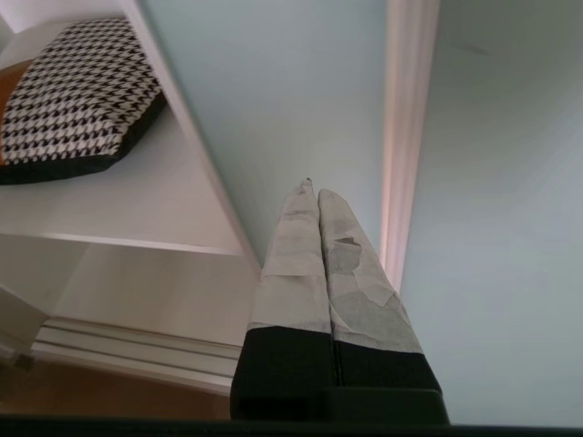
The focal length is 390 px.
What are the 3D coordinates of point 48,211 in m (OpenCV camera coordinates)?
(-0.409, -0.012, 0.645)

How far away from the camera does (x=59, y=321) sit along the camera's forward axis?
106.7 centimetres

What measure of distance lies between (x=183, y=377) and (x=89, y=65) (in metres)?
0.709

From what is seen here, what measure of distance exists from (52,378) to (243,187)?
3.474 feet

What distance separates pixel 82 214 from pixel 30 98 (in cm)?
20.6

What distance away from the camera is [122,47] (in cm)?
70.3

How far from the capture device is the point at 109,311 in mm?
1057

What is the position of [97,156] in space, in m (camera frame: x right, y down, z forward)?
(-0.286, -0.091, 0.569)

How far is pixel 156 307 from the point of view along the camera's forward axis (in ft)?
3.431

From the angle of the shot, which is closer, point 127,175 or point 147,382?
point 127,175

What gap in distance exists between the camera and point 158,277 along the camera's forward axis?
1.098 m

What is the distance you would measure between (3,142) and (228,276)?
2.006ft

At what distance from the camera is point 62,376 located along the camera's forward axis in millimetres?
1052

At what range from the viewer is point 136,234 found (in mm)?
589

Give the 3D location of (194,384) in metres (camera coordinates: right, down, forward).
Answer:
(-0.234, 0.399, 0.930)

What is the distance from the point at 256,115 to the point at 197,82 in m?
0.042

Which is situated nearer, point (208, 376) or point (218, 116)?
point (218, 116)

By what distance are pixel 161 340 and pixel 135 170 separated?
0.515m

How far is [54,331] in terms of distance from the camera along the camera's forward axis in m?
1.053

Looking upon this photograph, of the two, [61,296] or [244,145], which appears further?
[61,296]

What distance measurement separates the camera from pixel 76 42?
708 mm

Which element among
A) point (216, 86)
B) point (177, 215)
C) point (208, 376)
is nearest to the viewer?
point (216, 86)

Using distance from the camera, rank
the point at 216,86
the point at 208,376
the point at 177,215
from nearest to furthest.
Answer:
1. the point at 216,86
2. the point at 177,215
3. the point at 208,376
